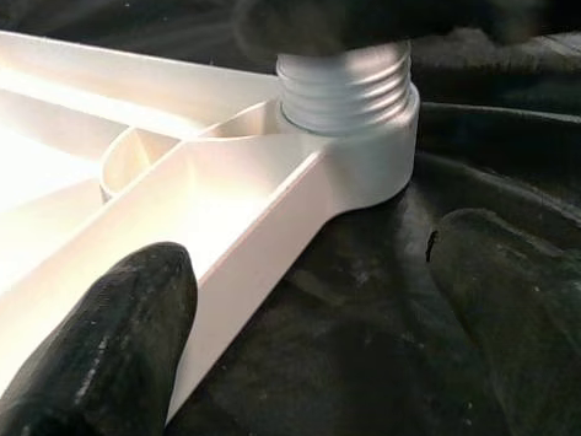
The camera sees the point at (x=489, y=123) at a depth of 213 mm.
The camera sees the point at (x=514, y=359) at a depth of 79 mm.
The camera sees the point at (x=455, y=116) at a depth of 220 mm.
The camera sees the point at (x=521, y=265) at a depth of 77 mm.
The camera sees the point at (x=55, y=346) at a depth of 64 mm.
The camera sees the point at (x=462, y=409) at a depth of 131 mm.
